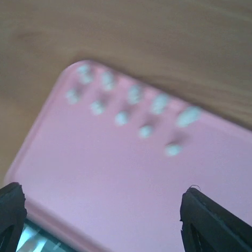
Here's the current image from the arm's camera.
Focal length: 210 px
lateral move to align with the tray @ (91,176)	1.8cm to the left
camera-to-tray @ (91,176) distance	28.0cm
